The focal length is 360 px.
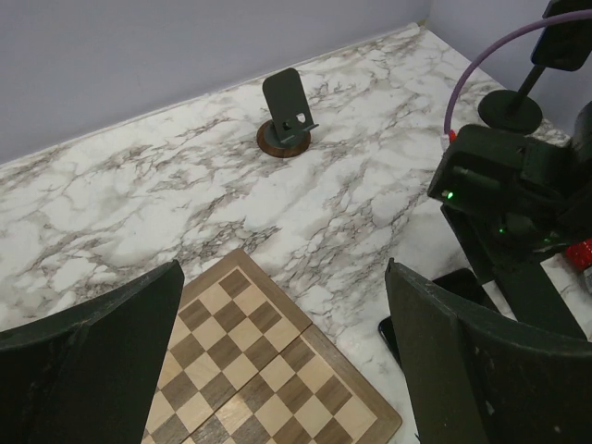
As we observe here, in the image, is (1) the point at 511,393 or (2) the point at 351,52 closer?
(1) the point at 511,393

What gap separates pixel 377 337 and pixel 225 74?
0.55 meters

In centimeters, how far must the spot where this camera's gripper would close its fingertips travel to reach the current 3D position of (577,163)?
22.0

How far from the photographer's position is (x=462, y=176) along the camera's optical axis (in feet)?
0.95

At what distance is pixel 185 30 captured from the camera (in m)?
0.59

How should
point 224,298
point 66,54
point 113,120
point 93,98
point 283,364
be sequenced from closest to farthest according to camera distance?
1. point 283,364
2. point 224,298
3. point 66,54
4. point 93,98
5. point 113,120

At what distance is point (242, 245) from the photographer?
521 millimetres

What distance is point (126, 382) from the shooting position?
10.2 cm

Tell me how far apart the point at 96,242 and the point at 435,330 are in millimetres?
532

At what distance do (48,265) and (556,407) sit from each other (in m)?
0.59

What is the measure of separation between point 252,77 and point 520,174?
58.5cm

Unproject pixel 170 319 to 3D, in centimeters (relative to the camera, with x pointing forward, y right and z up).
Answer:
(13.7, -4.9, -3.5)

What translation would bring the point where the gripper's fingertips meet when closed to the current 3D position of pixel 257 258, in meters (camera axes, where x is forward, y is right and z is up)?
(0.361, -0.051, -0.026)

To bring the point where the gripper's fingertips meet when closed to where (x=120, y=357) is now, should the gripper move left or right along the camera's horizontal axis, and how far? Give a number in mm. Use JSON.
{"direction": "left", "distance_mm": 43}

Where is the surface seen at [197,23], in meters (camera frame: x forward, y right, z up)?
(0.596, -0.168, 0.337)

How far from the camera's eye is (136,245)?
1.696 ft

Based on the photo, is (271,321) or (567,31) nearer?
(271,321)

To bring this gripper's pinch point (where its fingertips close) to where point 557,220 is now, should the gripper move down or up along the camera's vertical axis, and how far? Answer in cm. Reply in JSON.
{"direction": "up", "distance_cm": 2.3}

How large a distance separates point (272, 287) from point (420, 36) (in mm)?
690

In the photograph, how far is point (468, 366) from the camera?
3.12 inches

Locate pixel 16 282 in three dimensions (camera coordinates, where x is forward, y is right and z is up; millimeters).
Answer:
(483, -381, -76)

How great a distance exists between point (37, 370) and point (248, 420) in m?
0.36

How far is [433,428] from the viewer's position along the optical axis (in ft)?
0.33

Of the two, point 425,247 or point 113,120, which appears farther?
point 113,120

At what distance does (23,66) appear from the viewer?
1.685 ft

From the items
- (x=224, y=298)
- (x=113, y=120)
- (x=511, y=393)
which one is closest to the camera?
(x=511, y=393)

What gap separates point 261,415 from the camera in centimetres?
38.4
